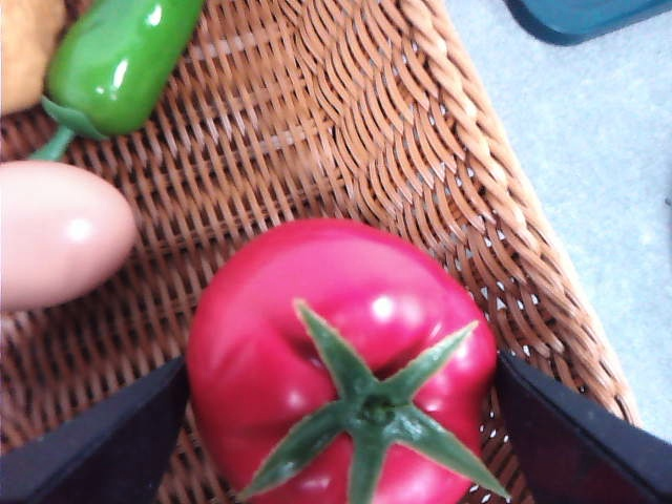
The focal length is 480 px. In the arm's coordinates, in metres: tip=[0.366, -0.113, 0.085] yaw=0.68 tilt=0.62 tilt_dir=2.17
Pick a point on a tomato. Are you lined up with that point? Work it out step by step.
Tomato: pixel (259, 377)
Spot straight below the gripper: (347, 367)
Offset right in the image ≈ -0.020 m
Offset up in the image ≈ -0.003 m
Image right, in the arm's axes = (cos(yaw), sin(yaw)) = (cos(0.68), sin(0.68)) = (0.778, 0.629)
Image up, in the arm's axes = (-sin(yaw), cos(yaw)) = (-0.629, 0.778)
Move = offset right × image right + offset up × image up = -0.020 × (0.778, 0.629) + (-0.003) × (-0.629, 0.778) = (-0.014, -0.015) m
Target = tip + move = (0.366, -0.113) + (-0.014, -0.015) = (0.352, -0.128) m
Distance to move = √((-0.014)² + (-0.015)²) = 0.021 m
Lined up (within 0.02 m)? 0.021 ≥ 0.02, so no
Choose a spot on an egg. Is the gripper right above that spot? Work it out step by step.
Egg: pixel (68, 231)
Spot straight below the gripper: (347, 367)
Offset right in the image ≈ -0.079 m
Offset up in the image ≈ 0.038 m
Image right, in the arm's axes = (cos(yaw), sin(yaw)) = (cos(0.68), sin(0.68)) = (0.778, 0.629)
Image up, in the arm's axes = (-sin(yaw), cos(yaw)) = (-0.629, 0.778)
Move = offset right × image right + offset up × image up = -0.079 × (0.778, 0.629) + 0.038 × (-0.629, 0.778) = (-0.085, -0.020) m
Target = tip + move = (0.366, -0.113) + (-0.085, -0.020) = (0.281, -0.133) m
Distance to move = √((-0.085)² + (-0.020)²) = 0.087 m
Lined up (within 0.02 m)? 0.087 ≥ 0.02, so no
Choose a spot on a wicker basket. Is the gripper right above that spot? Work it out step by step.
Wicker basket: pixel (305, 107)
Spot straight below the gripper: (347, 367)
Offset right in the image ≈ -0.014 m
Offset up in the image ≈ 0.101 m
Image right, in the arm's axes = (cos(yaw), sin(yaw)) = (cos(0.68), sin(0.68)) = (0.778, 0.629)
Image up, in the arm's axes = (-sin(yaw), cos(yaw)) = (-0.629, 0.778)
Move = offset right × image right + offset up × image up = -0.014 × (0.778, 0.629) + 0.101 × (-0.629, 0.778) = (-0.074, 0.070) m
Target = tip + move = (0.366, -0.113) + (-0.074, 0.070) = (0.292, -0.043) m
Distance to move = √((-0.074)² + 0.070²) = 0.102 m
Lined up (within 0.02 m)? 0.102 ≥ 0.02, so no
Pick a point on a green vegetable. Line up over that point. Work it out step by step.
Green vegetable: pixel (112, 63)
Spot straight below the gripper: (347, 367)
Offset right in the image ≈ -0.074 m
Offset up in the image ≈ 0.095 m
Image right, in the arm's axes = (cos(yaw), sin(yaw)) = (cos(0.68), sin(0.68)) = (0.778, 0.629)
Image up, in the arm's axes = (-sin(yaw), cos(yaw)) = (-0.629, 0.778)
Move = offset right × image right + offset up × image up = -0.074 × (0.778, 0.629) + 0.095 × (-0.629, 0.778) = (-0.117, 0.027) m
Target = tip + move = (0.366, -0.113) + (-0.117, 0.027) = (0.249, -0.086) m
Distance to move = √((-0.117)² + 0.027²) = 0.120 m
Already lined up (within 0.02 m)? 0.120 ≥ 0.02, so no
